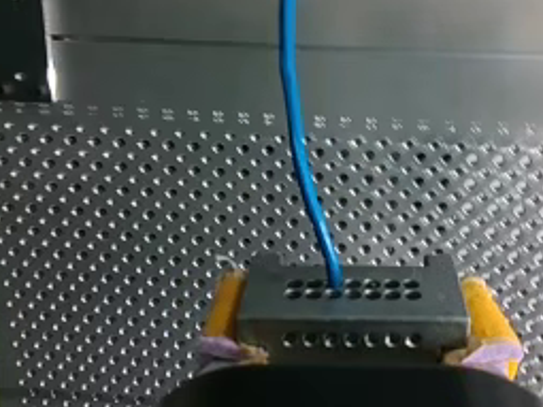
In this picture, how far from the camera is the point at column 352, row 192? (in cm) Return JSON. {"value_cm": 50.7}
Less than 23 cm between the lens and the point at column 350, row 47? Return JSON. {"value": false}
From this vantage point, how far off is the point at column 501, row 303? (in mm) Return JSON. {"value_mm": 511}
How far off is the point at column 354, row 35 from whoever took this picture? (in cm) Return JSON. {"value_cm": 46.7}
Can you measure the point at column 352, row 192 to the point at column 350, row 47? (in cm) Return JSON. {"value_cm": 11.3}
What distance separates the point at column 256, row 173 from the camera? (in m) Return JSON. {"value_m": 0.516}
